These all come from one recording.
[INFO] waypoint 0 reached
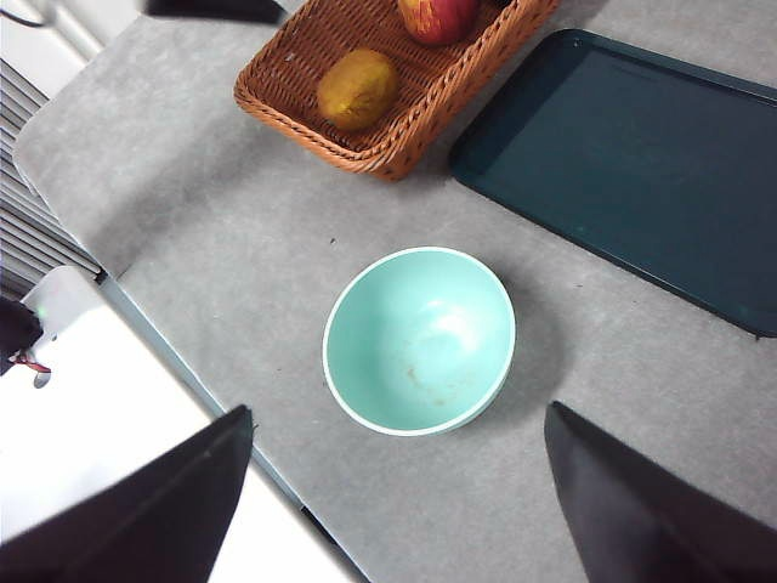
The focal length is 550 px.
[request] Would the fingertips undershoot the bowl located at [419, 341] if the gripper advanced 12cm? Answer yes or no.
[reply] yes
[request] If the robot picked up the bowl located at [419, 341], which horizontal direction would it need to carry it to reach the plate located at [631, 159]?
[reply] right
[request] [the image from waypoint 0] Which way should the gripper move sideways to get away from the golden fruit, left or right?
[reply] right
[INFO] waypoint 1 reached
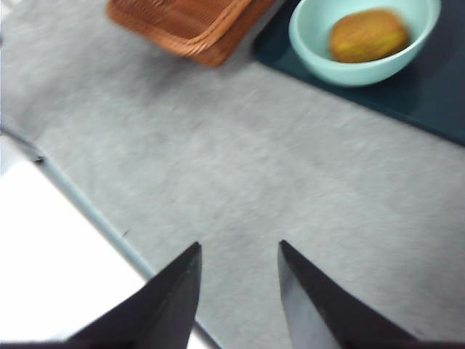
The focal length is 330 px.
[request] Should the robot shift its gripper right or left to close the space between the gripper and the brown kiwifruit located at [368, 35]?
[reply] right
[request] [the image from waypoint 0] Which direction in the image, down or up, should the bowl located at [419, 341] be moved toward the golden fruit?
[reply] up
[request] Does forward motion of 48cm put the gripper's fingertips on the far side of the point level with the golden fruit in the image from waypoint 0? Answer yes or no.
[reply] yes
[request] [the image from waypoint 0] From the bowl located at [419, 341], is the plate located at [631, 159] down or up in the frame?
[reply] up
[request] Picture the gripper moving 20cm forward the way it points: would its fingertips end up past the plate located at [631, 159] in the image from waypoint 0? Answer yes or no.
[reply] no
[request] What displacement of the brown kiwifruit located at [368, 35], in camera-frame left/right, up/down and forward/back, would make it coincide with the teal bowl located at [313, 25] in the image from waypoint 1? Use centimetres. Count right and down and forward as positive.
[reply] -3.9, -2.6, +3.9
